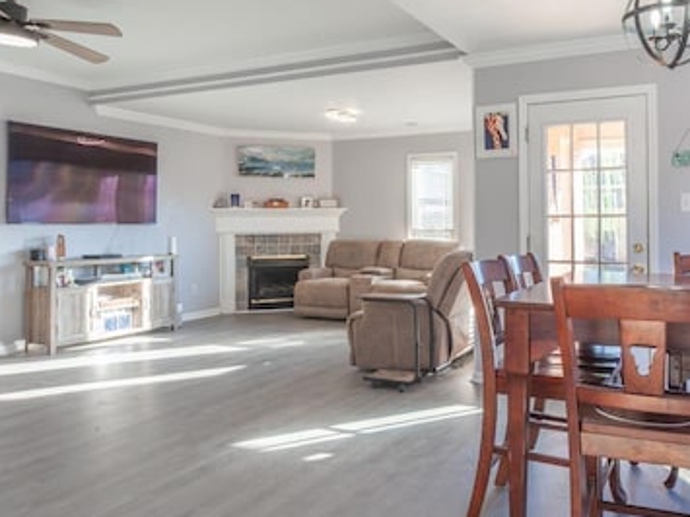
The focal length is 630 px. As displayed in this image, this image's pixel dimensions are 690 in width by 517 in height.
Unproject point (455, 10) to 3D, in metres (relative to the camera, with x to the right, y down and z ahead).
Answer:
(0.65, -1.43, 3.67)

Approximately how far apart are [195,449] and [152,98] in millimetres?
4259

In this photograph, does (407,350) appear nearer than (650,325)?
No

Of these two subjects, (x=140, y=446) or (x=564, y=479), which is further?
(x=140, y=446)

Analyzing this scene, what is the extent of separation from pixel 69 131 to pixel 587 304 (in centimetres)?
610

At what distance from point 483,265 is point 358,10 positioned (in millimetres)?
2406

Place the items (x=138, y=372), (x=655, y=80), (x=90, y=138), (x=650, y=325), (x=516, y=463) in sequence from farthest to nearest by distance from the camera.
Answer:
(x=90, y=138)
(x=138, y=372)
(x=655, y=80)
(x=516, y=463)
(x=650, y=325)

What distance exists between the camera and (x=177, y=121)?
7889 mm

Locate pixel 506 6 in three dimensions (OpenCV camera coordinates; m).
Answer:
(0.93, -1.42, 3.58)

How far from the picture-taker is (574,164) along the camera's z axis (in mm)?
4212

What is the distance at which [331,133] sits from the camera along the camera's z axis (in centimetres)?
891

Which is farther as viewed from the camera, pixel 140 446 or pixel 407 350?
pixel 407 350

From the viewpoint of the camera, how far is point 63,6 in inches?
176

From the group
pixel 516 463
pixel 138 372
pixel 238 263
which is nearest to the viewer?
pixel 516 463

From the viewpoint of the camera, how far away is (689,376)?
2640 millimetres

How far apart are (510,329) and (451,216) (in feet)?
21.5

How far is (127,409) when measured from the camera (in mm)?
4002

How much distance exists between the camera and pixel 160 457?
3112 mm

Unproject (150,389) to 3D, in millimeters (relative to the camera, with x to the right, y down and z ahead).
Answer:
(-1308, 905, 4486)

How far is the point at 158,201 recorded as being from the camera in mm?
7634

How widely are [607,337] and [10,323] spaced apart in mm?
5730

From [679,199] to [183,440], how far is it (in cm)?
328

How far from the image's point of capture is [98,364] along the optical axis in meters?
5.46
